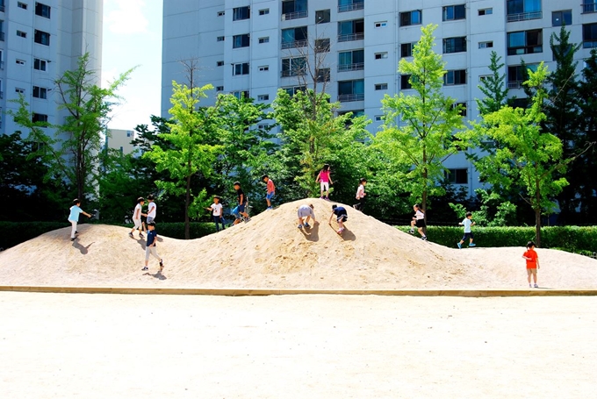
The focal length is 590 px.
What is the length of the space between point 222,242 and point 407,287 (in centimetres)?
755

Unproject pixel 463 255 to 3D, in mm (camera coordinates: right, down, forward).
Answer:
(6252, 2123, 22375)

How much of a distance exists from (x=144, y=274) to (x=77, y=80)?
2222cm

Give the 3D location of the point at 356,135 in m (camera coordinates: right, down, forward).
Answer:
(4.46, -4.90, 45.25)

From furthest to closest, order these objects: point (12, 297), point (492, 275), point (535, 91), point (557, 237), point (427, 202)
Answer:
1. point (535, 91)
2. point (427, 202)
3. point (557, 237)
4. point (492, 275)
5. point (12, 297)

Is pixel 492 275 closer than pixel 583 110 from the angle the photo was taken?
Yes

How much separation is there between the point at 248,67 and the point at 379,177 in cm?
2218

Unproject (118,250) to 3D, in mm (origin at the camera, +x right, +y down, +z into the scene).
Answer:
(-6763, 1909, 22203)

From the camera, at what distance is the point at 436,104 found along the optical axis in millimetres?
35500

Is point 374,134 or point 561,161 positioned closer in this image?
point 561,161

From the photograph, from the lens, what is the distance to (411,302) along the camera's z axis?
50.5 feet

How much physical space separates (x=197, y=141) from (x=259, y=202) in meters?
5.97

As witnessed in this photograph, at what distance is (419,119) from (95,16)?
43550 mm

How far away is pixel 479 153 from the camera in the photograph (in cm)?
4722

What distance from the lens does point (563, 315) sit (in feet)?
42.8

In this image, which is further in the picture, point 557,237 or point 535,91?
point 535,91

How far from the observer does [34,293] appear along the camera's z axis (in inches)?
706

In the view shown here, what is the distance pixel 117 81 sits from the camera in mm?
38531

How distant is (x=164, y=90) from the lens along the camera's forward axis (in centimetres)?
6216

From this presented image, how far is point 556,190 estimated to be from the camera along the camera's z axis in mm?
33656

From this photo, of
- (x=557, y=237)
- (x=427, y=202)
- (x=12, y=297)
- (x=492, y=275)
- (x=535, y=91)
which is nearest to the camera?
(x=12, y=297)

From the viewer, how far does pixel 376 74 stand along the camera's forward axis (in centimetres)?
5091

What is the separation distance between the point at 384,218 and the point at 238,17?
28.4 m
